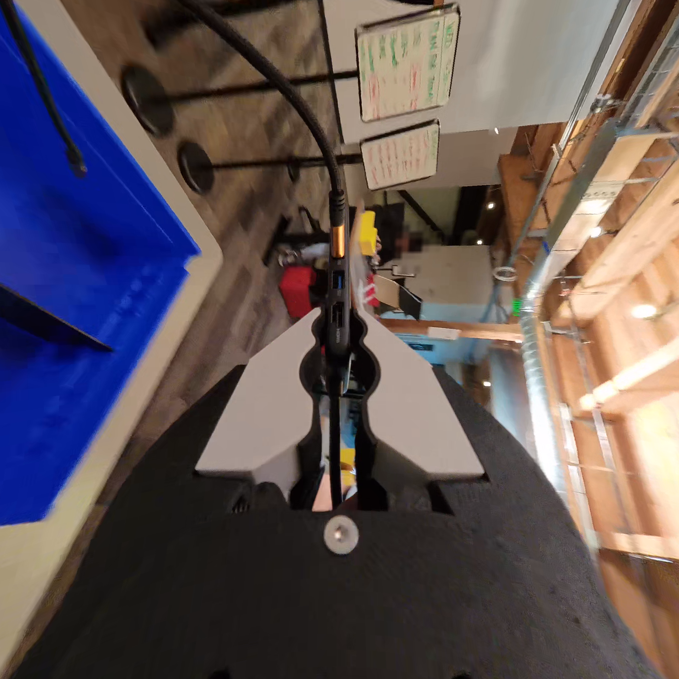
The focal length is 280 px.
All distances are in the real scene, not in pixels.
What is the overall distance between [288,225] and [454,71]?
2847mm

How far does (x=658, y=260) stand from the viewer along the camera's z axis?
272.3 cm

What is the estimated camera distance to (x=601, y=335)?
11.310 ft

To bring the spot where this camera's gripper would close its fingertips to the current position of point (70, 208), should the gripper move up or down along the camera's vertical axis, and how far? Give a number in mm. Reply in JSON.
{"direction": "up", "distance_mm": 123}

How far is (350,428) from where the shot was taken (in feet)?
16.23

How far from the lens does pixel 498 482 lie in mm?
62

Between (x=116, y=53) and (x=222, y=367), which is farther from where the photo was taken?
(x=222, y=367)

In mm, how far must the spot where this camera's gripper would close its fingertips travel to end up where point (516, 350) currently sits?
5001

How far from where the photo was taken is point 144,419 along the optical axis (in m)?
1.31

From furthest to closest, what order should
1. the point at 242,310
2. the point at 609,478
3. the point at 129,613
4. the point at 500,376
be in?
1. the point at 500,376
2. the point at 609,478
3. the point at 242,310
4. the point at 129,613

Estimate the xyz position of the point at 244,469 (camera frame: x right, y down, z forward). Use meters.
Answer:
(-0.021, 0.029, 0.064)

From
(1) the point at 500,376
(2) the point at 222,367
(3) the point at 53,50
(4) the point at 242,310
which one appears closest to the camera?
(3) the point at 53,50

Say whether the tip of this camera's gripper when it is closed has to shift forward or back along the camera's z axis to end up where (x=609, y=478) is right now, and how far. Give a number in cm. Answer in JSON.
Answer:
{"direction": "forward", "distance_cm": 276.8}

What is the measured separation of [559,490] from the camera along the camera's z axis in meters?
2.75

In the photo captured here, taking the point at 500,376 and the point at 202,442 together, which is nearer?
the point at 202,442

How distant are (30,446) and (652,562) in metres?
4.12

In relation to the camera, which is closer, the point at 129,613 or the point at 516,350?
the point at 129,613

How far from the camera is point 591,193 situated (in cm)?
257.9

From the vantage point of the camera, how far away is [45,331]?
25.7cm

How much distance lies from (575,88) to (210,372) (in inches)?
191.83

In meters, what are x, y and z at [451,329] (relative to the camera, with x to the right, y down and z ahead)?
(1.689, -0.146, 4.286)

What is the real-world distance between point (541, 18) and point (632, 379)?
11.875 ft

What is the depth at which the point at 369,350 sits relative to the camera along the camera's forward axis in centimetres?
10.3

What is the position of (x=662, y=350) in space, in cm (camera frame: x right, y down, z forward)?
(247.2, 8.3, 218.2)

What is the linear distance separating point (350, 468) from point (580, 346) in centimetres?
290.8

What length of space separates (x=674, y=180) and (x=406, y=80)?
267.9 cm

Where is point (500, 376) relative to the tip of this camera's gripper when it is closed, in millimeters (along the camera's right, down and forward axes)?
(2337, 550, 3972)
